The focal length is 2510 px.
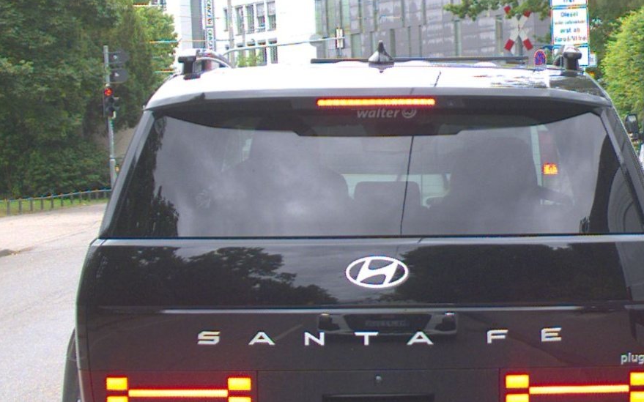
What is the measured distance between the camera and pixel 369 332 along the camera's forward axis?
6.67 m

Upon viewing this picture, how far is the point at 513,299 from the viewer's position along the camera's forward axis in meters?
6.68

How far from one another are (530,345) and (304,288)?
0.63 m

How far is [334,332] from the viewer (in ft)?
22.0

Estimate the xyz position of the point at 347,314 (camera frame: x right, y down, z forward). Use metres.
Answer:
(0.07, 0.29, 6.47)

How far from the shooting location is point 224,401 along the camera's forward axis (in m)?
6.70

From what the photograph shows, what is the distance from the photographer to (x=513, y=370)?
22.0 feet

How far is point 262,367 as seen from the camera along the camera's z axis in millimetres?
6715

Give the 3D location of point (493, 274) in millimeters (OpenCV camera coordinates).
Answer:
(455, 195, 6654)

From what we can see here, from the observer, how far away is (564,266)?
663 cm

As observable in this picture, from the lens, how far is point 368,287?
21.3 feet

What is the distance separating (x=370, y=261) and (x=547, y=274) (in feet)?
1.54

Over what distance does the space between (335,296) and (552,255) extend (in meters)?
0.59

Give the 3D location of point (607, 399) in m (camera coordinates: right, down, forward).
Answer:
(0.76, 0.52, 6.65)

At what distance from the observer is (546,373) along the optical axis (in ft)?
21.7
